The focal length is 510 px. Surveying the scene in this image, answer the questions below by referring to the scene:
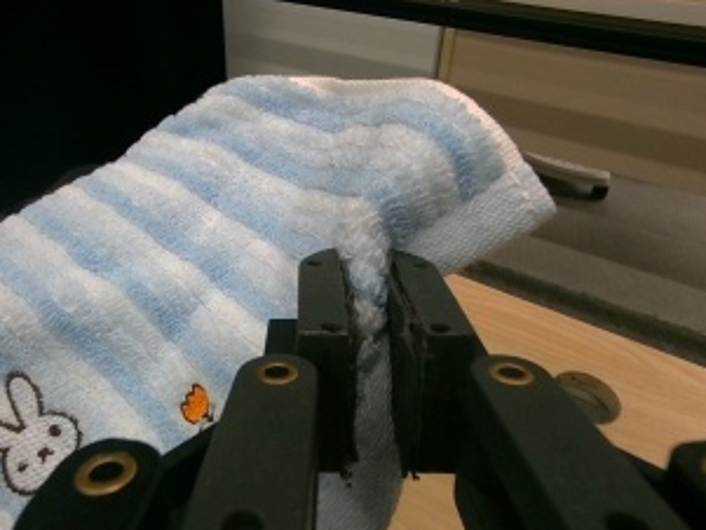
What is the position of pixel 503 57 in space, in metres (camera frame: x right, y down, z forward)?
(0.366, -0.509, 1.268)

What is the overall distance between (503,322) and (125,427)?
397mm

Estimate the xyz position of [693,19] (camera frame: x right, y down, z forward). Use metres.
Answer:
(0.687, -0.497, 1.071)

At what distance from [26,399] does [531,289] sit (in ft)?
4.629

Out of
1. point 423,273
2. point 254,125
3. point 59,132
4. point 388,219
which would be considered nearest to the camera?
point 423,273

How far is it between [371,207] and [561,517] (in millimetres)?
82

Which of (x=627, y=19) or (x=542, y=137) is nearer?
(x=627, y=19)

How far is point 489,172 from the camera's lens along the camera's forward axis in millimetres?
128

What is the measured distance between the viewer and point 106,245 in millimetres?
130

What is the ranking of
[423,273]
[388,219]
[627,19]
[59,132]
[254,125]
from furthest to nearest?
1. [59,132]
2. [627,19]
3. [254,125]
4. [388,219]
5. [423,273]

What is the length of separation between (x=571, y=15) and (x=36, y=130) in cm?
124.4

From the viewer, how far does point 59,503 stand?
0.049m

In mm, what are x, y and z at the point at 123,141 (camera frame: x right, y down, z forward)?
(-645, -346, 1384)

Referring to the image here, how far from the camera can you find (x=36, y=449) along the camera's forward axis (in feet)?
0.322

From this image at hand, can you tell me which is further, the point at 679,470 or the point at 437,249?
the point at 437,249

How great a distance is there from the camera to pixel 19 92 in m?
1.138

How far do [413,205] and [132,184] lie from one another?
0.088 m

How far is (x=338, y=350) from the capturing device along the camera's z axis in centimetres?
7.9

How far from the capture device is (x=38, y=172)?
1.305 m

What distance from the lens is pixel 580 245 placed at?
1573mm

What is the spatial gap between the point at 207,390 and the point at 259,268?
0.115 ft

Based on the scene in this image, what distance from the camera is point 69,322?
0.110 meters

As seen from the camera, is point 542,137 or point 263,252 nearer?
point 263,252
